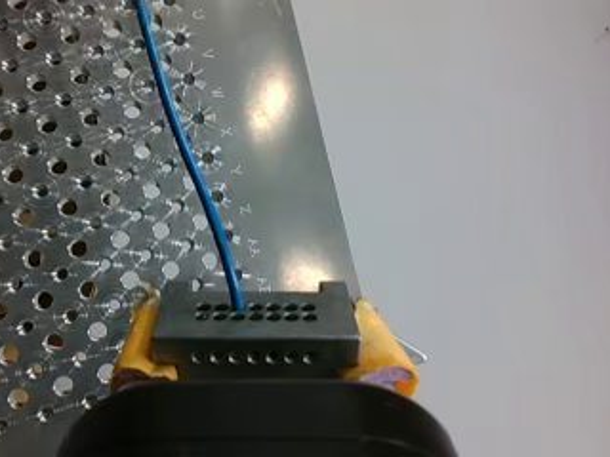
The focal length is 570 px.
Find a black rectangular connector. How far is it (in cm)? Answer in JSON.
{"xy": [290, 337], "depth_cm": 10.9}
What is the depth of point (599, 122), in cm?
35.2
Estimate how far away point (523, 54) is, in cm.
34.2
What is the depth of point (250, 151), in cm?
28.9
